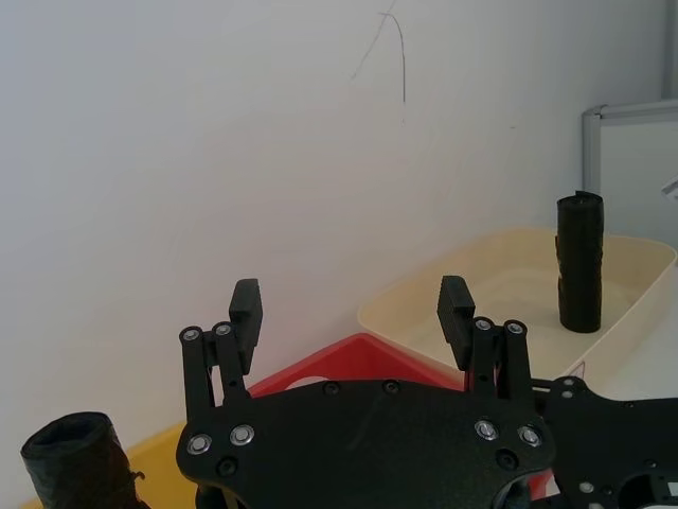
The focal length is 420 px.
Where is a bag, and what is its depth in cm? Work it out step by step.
Location: (580, 260)
Edges: (579, 191), (579, 332)
Span in pixels = 332 - 191 = 141 px
True span: about 16.9 cm
Depth = focal length * true span / span in pixels = 420 * 16.9 / 141 = 50.3 cm
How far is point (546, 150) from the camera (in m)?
0.741
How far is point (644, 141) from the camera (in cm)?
75.8
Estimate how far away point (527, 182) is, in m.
0.721
